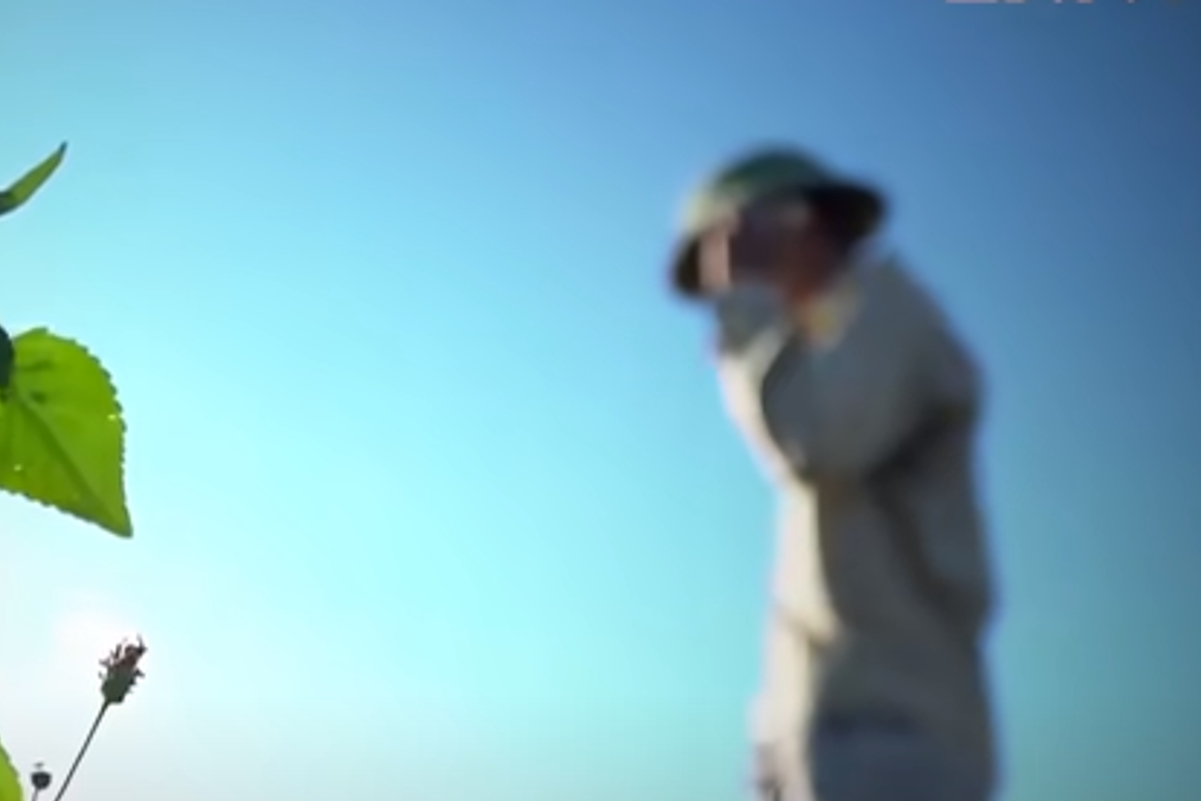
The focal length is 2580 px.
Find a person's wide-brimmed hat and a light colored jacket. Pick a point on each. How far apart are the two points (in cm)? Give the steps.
Person's wide-brimmed hat: pixel (764, 187), depth ≈ 385.1 cm
Light colored jacket: pixel (865, 506), depth ≈ 368.3 cm
Difference across the image ≈ 49.5 cm
Depth difference = 385.1 - 368.3 = 16.8 cm
Straight-line distance = sqrt(difference across the image^2 + depth difference^2) = sqrt(49.5^2 + 16.8^2) = 52.3 cm
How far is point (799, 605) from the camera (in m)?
3.715
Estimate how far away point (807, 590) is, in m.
3.702
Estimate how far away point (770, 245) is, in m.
3.822
